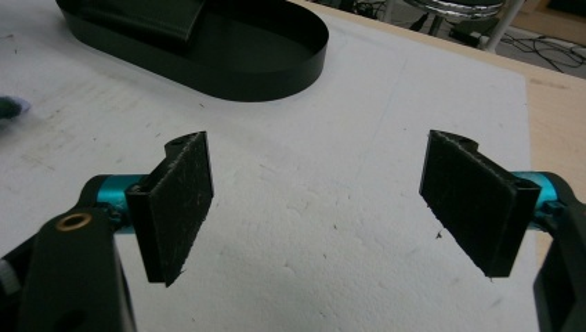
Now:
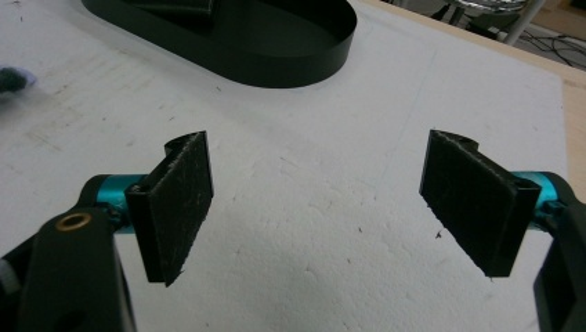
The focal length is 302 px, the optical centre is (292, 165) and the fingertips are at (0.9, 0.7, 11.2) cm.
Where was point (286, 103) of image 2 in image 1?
[265, 114]
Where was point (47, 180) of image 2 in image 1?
[42, 198]
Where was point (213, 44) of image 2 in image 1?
[195, 65]
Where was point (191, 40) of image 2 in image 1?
[174, 62]
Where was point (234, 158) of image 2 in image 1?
[217, 168]
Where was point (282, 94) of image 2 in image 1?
[261, 107]
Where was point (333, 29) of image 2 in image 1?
[309, 44]
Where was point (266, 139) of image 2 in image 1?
[246, 148]
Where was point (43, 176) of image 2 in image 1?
[38, 194]
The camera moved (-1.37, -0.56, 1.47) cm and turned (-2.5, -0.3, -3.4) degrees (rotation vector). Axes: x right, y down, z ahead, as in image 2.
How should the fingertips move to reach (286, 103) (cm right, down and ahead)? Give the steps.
Match in image 1: (265, 114)
Lens distortion: small
Corrected for the turn = (265, 114) rotated by (2.5, 0.3, 3.4) degrees = (270, 99)
Parallax in x = 270 - 286 = -16 px
Pixels from centre = 270 - 292 = -22 px
Depth = (focal length * move right - pixels from centre * move ahead) / parallax = (302 * (-1.37) - (-22) * 1.47) / (-16) = (-413.74 - (-32.34)) / (-16) = -381.4 / (-16) = 23.8 cm
Right of the camera = (x - centre x) * depth / focal length = (286 - 292) * 23.8 / 302 = -0.5 cm
Down from the camera = (y - centre y) * depth / focal length = (103 - 165) * 23.8 / 302 = -4.9 cm
From the fingertips = (right, down, depth) - fingertips = (-0.5, -4.9, 23.8) - (0.9, 0.7, 11.2) = (-1.4, -5.6, 12.6) cm
Between the fingers? no
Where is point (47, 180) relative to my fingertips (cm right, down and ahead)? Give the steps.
Match in image 1: (42, 198)
Lens distortion: small
Corrected for the turn = (42, 198) rotated by (2.5, 0.3, 3.4) degrees = (44, 170)
Parallax in y = 170 - 180 = -10 px
Pixels from centre = 170 - 165 = 5 px
Depth = (focal length * move down - pixels from centre * move ahead) / parallax = (302 * (-0.56) - 5 * 1.47) / (-10) = (-169.12 - 7.35) / (-10) = -176.47 / (-10) = 17.6 cm
Right of the camera: about -14.5 cm
Down from the camera: about 0.9 cm
From the fingertips = (right, down, depth) - fingertips = (-14.5, 0.9, 17.6) - (0.9, 0.7, 11.2) = (-15.4, 0.2, 6.4) cm
Between the fingers? no
